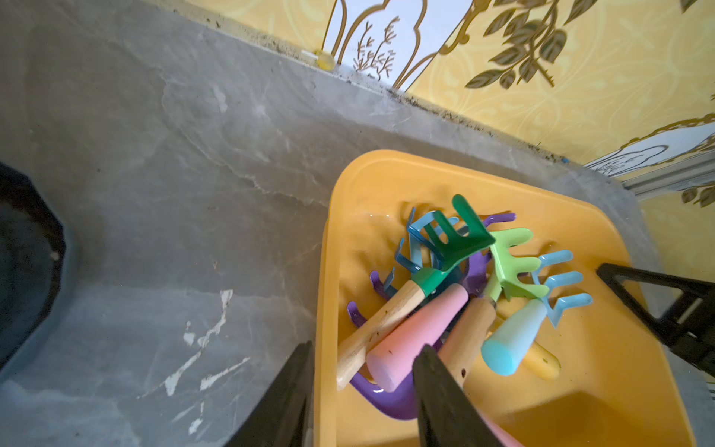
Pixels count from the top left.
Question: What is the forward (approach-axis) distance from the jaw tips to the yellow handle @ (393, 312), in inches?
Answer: About 2.1 in, forward only.

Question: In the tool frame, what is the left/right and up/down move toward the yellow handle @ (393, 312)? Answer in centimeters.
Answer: It's 2.1 cm to the right and 3.3 cm down.

